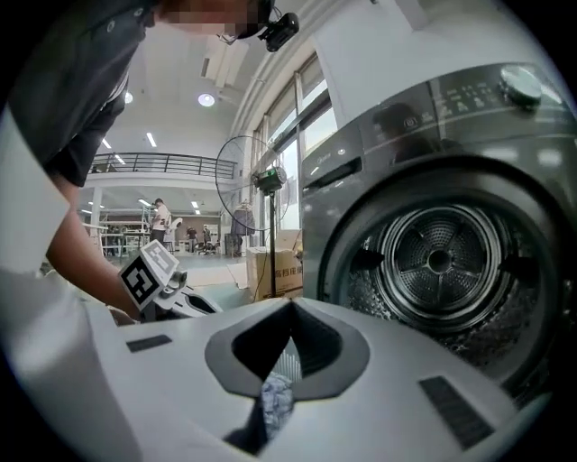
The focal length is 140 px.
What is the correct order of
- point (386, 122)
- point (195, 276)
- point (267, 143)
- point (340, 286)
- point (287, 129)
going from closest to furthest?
1. point (386, 122)
2. point (340, 286)
3. point (195, 276)
4. point (287, 129)
5. point (267, 143)

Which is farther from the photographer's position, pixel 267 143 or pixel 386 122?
pixel 267 143

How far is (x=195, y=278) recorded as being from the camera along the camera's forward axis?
1757mm

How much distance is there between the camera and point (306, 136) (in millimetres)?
1997

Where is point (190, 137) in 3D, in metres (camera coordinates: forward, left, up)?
(3.448, 3.369, 3.165)

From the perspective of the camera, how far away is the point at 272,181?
91.3 cm

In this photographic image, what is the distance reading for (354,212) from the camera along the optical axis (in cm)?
23.9

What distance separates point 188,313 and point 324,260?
27.7 centimetres

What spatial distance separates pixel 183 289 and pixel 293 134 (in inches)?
109.80

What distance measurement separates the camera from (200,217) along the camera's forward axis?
4.76 m

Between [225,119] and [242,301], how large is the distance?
5302 millimetres

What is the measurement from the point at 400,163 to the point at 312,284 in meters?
0.31

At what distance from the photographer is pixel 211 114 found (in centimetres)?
319.7

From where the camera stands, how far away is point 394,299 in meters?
0.50

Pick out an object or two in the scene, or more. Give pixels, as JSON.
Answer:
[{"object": "steel drum", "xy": [440, 263]}]

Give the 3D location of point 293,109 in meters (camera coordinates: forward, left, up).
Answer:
(2.340, -0.071, 2.601)

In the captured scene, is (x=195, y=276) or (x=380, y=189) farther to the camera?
(x=195, y=276)

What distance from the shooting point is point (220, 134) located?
389.2 cm
